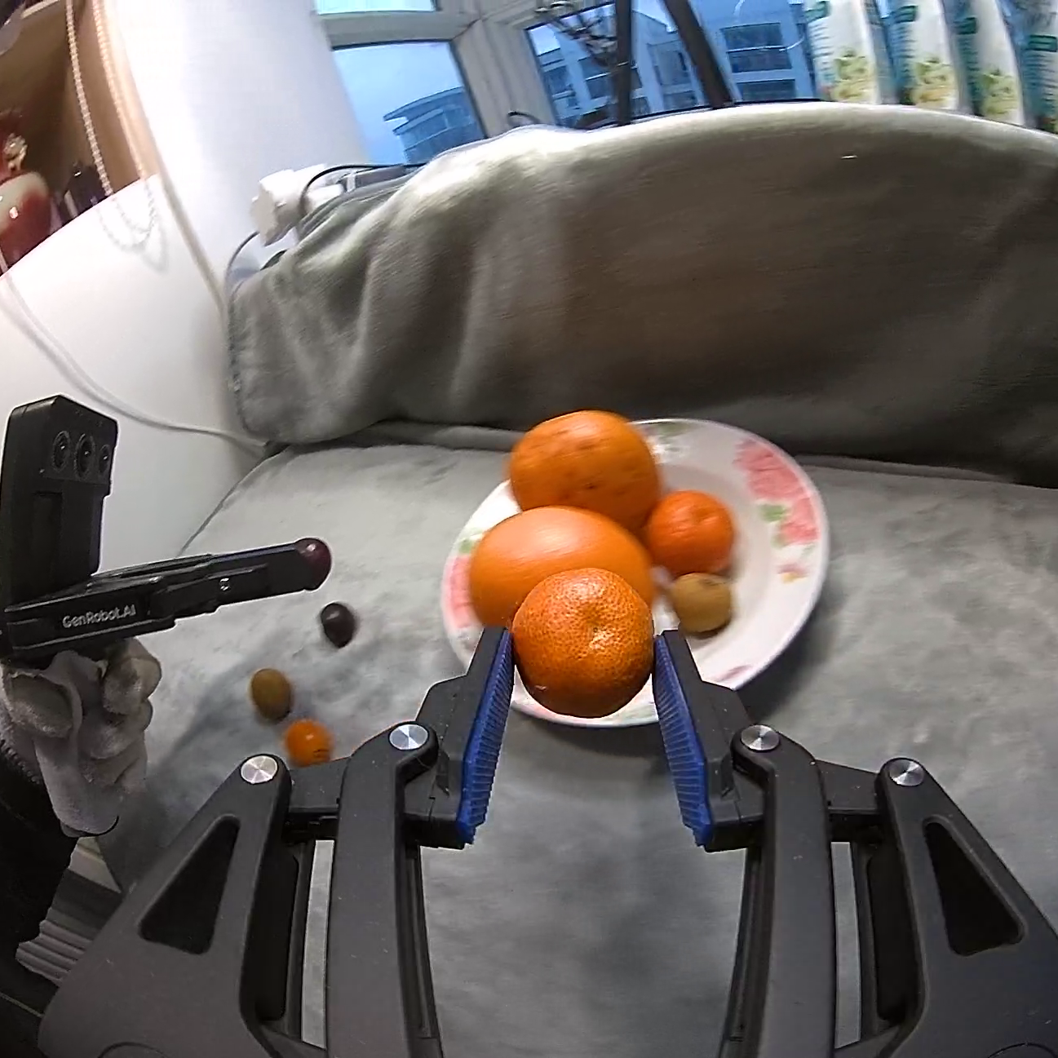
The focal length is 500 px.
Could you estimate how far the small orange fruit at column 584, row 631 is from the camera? The small orange fruit at column 584, row 631 has a depth from the camera of 0.111 m.
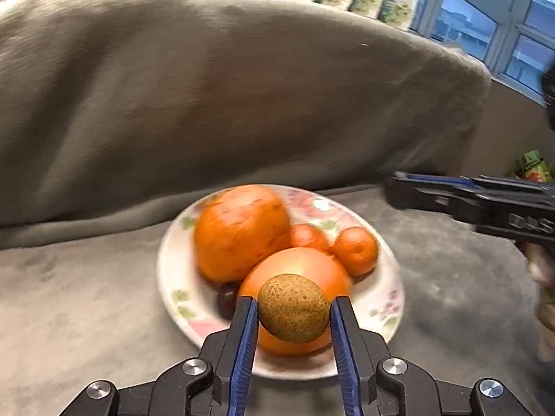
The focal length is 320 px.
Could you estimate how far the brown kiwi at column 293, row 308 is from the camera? The brown kiwi at column 293, row 308 has a depth from the camera of 0.116 m.
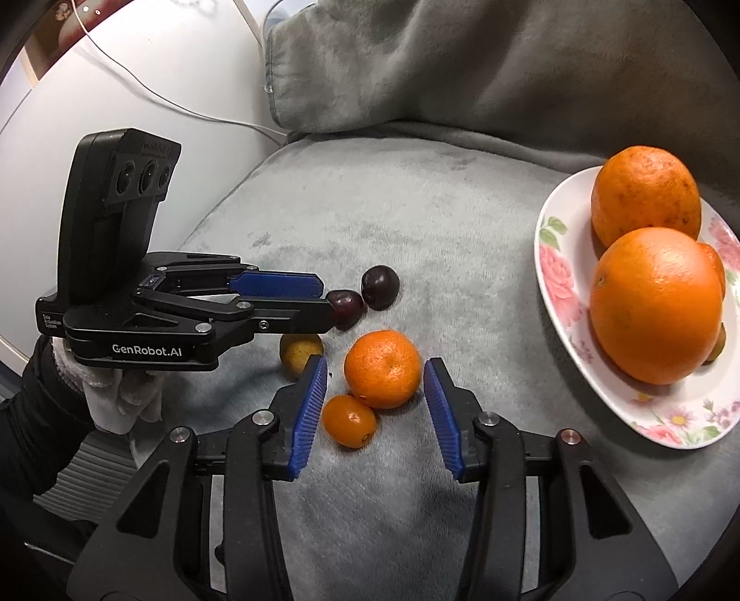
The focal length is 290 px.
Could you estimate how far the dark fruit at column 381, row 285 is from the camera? The dark fruit at column 381, row 285 has a depth from the camera of 0.162 m.
